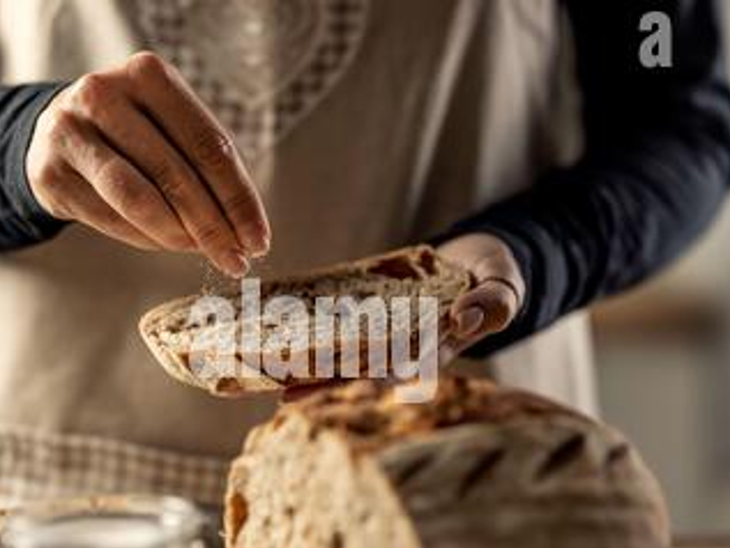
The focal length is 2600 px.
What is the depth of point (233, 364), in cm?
121.3
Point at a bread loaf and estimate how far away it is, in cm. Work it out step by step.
Position in the image: (443, 526)
Edge pixels: (226, 507), (664, 539)
Span in pixels = √((664 − 226)² + (539 − 507)²) = 439 px
Physical span ≈ 18.3 cm
Distance = focal length × physical span ÷ span in pixels = 2600 × 18.3 ÷ 439 = 108.4 cm
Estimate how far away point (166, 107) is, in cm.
118.0
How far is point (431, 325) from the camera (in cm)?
124.1
